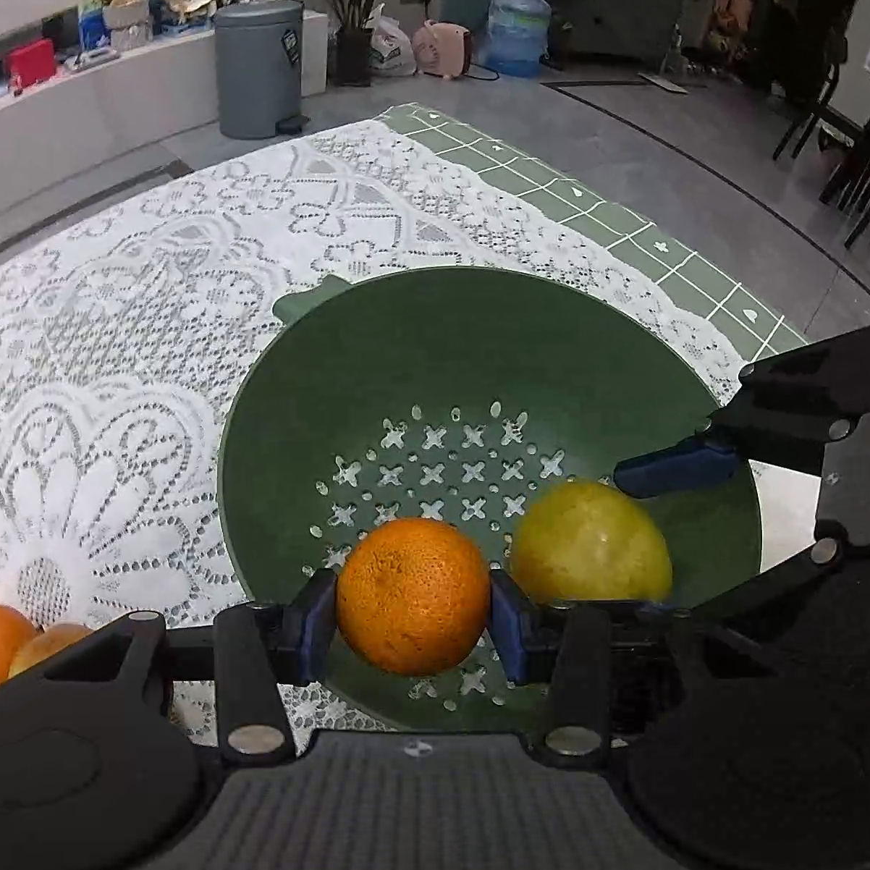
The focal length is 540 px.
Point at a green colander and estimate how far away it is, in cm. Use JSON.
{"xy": [448, 394], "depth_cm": 27.6}
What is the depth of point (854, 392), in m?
0.117
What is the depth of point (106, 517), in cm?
23.5
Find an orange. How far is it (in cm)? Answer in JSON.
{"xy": [415, 583], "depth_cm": 13.1}
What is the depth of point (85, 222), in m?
0.372
